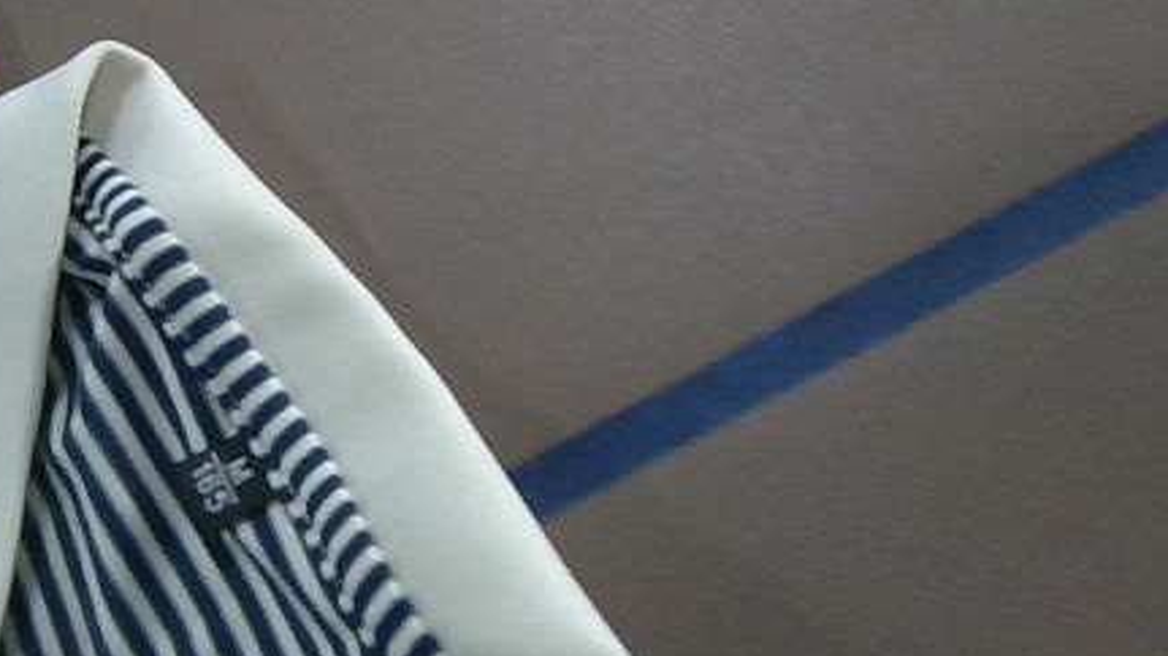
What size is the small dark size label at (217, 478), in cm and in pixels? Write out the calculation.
Real size: about 1.3 cm
Edge pixels: (201, 451), (243, 520)
Size in pixels = sqrt((243 - 201)^2 + (520 - 451)^2) = 81 px
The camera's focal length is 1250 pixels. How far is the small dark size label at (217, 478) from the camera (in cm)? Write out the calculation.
Distance from the camera = focal length * real size / size in pixels = 1250 * 1.3 / 81 = 20.1 cm
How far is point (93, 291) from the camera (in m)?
0.220
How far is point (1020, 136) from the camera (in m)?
0.205
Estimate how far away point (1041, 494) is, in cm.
18.2
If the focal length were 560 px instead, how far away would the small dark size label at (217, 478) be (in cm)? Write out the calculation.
Distance from the camera = focal length * real size / size in pixels = 560 * 1.3 / 81 = 9.0 cm
